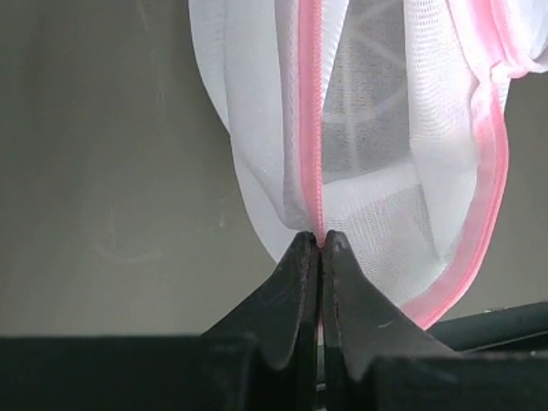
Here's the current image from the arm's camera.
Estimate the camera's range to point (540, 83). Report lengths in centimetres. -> 31.8 cm
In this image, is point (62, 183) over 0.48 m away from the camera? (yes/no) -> No
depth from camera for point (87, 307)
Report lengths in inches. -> 9.6 in
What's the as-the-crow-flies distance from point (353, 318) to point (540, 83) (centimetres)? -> 29.3 cm
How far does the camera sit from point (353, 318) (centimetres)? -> 8.6 cm
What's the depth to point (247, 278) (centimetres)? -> 27.3 cm
